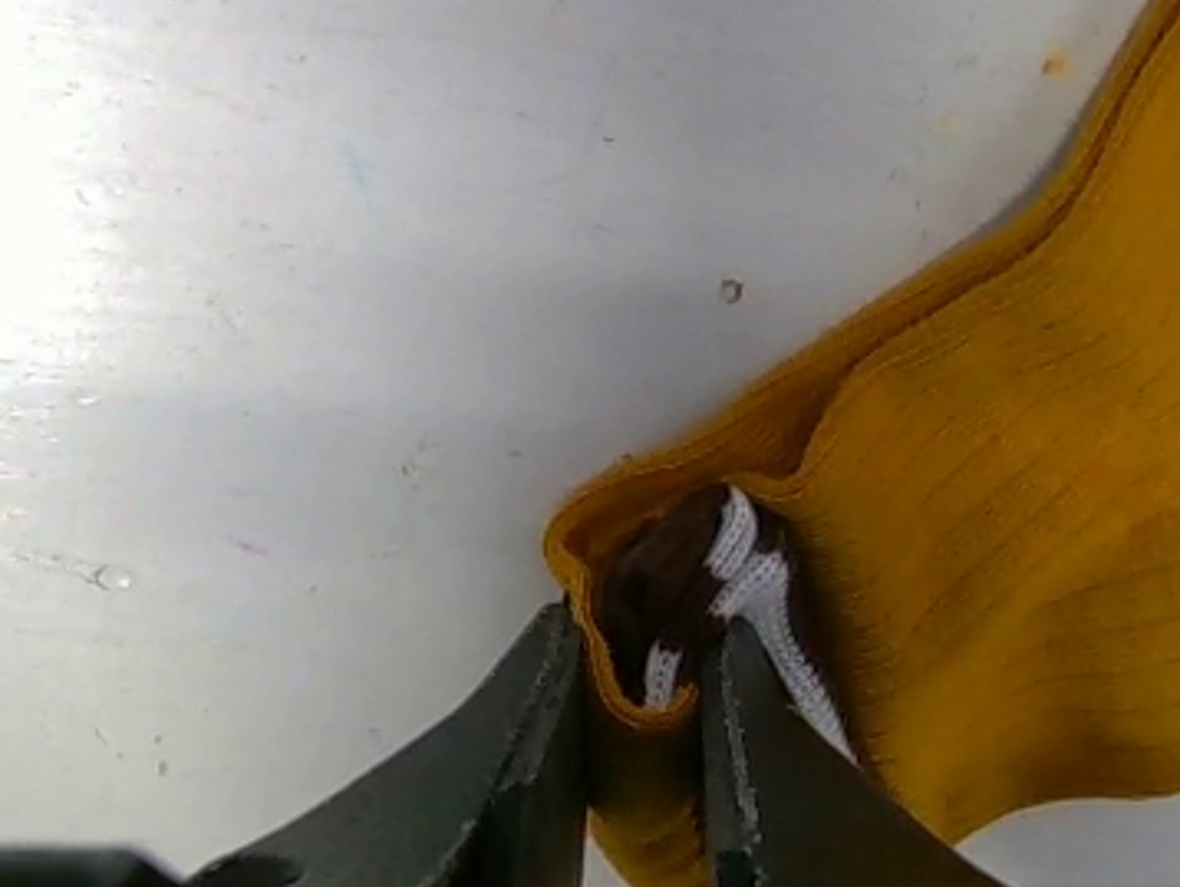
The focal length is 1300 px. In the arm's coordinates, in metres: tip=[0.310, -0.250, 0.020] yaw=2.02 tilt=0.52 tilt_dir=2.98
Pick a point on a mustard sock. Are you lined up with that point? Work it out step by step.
Mustard sock: at (1109, 486)
Where the gripper would land: (652, 639)
Error right in the picture ≈ 0.061 m
Error up in the picture ≈ 0.011 m
Picture right, in the arm's axes = (cos(yaw), sin(yaw)) = (cos(2.02), sin(2.02)) = (-0.434, 0.901)
Picture up, in the arm's axes = (-sin(yaw), cos(yaw)) = (-0.901, -0.434)
Move = error right · picture right + error up · picture up = 0.061 · (-0.434, 0.901) + 0.011 · (-0.901, -0.434) = (-0.036, 0.050) m
New position = tip + move = (0.310, -0.250) + (-0.036, 0.050) = (0.274, -0.200) m
Length of the move = √((-0.036)² + 0.050²) = 0.062 m
Lined up (within 0.02 m)? 0.062 ≥ 0.02, so no
